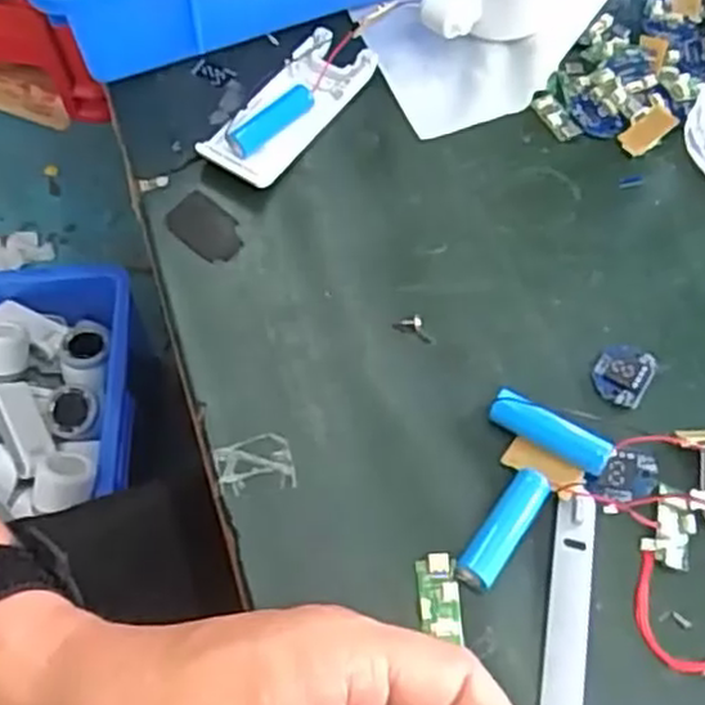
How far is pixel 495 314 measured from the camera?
0.382m

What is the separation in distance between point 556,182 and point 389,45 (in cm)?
12.4

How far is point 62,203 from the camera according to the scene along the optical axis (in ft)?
4.204

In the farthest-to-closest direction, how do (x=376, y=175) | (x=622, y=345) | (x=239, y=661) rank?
(x=376, y=175) → (x=622, y=345) → (x=239, y=661)

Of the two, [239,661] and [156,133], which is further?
[156,133]

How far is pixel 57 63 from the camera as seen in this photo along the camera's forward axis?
1.250 metres

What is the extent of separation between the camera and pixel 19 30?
1.200 m

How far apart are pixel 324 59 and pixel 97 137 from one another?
1.025m

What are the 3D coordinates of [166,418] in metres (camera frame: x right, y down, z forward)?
(-0.249, 0.081, 1.137)

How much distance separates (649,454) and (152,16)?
299 millimetres

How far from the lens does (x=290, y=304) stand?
37.2 cm

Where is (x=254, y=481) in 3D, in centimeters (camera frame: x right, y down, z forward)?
(-3.9, 4.9, 34.2)

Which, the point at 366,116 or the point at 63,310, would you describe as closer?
the point at 366,116

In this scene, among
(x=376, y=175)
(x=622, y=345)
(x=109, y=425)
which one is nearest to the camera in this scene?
(x=622, y=345)

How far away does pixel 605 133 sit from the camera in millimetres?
424

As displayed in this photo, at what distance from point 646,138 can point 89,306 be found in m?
0.758

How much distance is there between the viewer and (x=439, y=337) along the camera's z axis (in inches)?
14.70

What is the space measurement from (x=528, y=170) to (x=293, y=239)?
0.125m

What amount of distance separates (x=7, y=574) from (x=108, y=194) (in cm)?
112.8

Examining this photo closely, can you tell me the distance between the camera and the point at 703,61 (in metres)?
0.446

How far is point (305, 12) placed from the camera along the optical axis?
0.439 metres

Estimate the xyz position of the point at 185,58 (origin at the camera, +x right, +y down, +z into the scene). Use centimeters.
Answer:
(-8.9, -15.8, 42.9)
